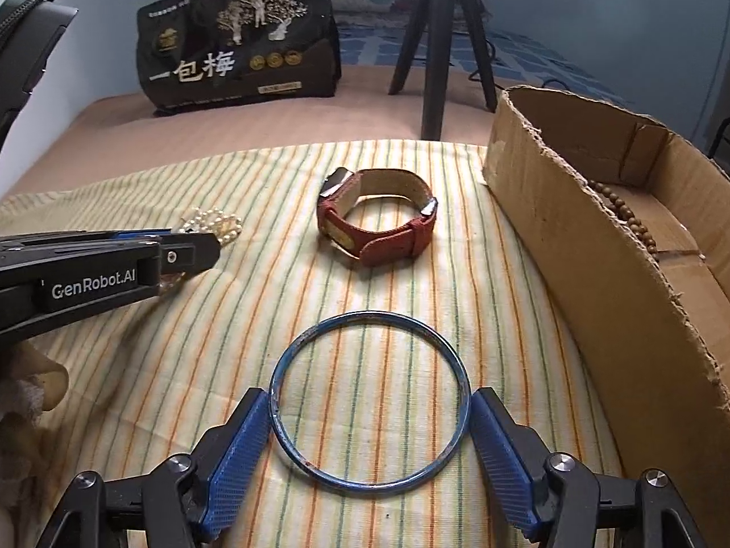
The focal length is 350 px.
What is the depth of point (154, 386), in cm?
11.6
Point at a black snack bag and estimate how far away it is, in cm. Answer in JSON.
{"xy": [258, 37], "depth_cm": 26.2}
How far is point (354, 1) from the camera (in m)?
0.702
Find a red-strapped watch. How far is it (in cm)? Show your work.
Location: (344, 186)
Endpoints: (316, 216), (434, 218)
Span in the image = √((434 - 316)² + (218 - 216)²) = 118 px
Actual span ≈ 5.4 cm
Distance from the camera = focal length · actual span / span in the image = 350 · 5.4 / 118 = 16.0 cm
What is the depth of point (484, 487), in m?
0.096
